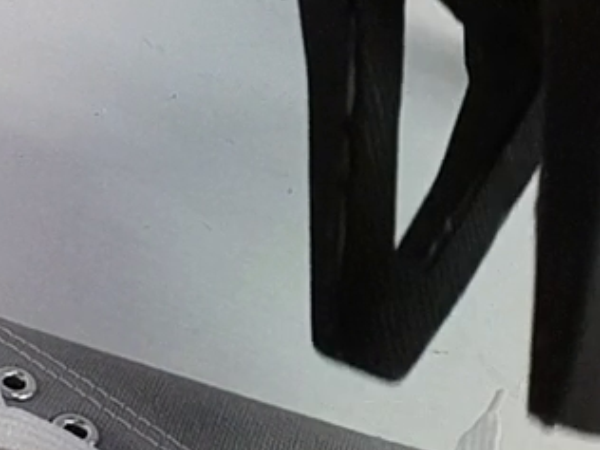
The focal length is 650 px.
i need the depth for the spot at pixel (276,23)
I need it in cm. around 39.3 cm
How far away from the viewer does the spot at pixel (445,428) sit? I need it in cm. around 19.4 cm
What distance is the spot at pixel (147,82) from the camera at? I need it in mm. around 300 mm
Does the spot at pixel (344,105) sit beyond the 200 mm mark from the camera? no
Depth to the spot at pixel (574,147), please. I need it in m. around 0.049 m
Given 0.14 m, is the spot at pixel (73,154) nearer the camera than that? no
